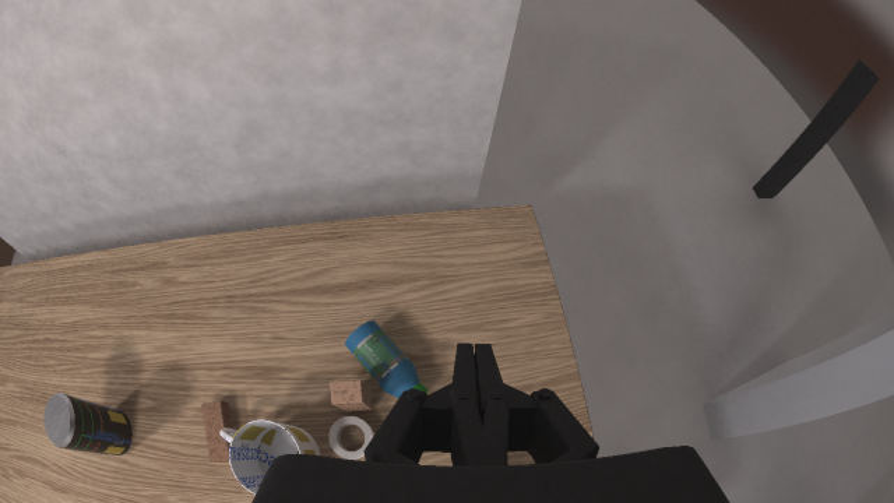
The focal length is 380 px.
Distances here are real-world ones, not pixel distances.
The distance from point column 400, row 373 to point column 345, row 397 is 0.07 m.
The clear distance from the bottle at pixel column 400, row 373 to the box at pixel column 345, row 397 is 0.01 m.
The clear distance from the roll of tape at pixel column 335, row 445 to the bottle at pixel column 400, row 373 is 0.04 m.
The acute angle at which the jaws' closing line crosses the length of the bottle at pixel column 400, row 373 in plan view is 46 degrees.
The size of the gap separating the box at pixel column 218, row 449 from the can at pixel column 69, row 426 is 0.14 m.
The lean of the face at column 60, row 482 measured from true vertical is 90 degrees.
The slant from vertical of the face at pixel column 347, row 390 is 90 degrees.
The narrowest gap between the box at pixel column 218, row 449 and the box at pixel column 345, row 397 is 0.15 m.
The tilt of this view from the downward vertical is 29 degrees.
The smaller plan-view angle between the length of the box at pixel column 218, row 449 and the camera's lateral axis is 72 degrees.
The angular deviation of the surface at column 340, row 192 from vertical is 0 degrees.
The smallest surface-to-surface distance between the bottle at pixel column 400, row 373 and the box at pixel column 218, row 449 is 0.17 m.
